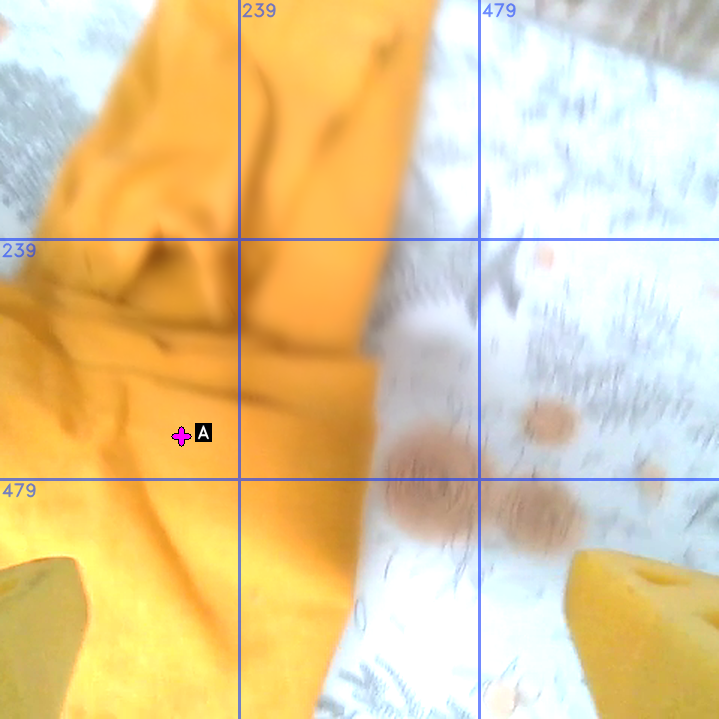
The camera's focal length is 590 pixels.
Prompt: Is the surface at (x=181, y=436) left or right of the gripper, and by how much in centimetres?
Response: 4.7 to the left

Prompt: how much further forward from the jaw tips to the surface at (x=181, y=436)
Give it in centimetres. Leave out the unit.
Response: 9.9

